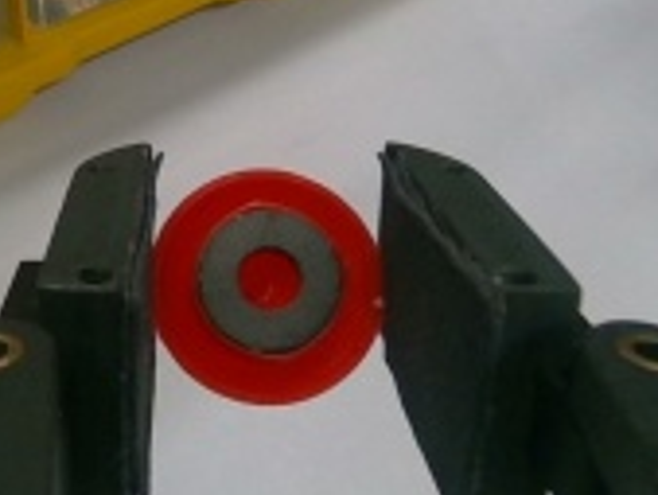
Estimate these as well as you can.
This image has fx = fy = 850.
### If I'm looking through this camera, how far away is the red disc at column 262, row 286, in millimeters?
Estimated at 94 mm.

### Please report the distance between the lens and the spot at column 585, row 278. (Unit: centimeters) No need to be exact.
Close to 34 cm.

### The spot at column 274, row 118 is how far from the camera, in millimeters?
About 361 mm.

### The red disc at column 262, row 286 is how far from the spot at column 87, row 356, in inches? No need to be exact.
The distance is about 1 in.

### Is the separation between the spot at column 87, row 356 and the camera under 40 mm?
No

